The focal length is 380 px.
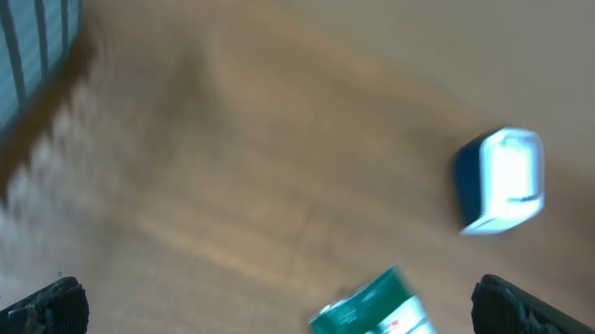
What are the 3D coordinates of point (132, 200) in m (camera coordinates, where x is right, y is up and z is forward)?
(-0.159, -0.033, 0.353)

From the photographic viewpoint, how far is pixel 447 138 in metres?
0.571

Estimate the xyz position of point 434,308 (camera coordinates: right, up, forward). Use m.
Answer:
(0.159, -0.165, 0.442)

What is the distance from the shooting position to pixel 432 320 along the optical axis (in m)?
0.434

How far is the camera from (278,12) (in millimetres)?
536

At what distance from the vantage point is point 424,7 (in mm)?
503

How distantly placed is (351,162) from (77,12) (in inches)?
13.36

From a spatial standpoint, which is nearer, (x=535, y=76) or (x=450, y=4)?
(x=450, y=4)

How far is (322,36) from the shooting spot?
0.552 m

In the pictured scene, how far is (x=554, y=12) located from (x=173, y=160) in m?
0.484

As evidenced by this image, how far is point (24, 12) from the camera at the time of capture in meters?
0.259

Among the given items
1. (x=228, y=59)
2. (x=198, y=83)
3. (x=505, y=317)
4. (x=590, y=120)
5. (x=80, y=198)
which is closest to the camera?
(x=505, y=317)

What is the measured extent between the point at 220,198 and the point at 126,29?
22.9 centimetres

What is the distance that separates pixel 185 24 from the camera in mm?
461

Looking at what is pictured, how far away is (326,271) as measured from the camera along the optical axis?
406mm

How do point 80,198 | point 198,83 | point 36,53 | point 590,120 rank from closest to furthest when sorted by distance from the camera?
1. point 36,53
2. point 80,198
3. point 198,83
4. point 590,120

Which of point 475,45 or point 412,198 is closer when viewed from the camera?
point 412,198

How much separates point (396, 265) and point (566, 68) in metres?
0.366

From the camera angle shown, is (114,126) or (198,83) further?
(198,83)

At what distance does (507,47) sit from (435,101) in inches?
4.75

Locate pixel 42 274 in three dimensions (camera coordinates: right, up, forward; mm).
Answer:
(-213, -90, 301)

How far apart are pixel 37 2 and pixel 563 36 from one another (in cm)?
57.6

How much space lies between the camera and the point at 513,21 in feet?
1.595
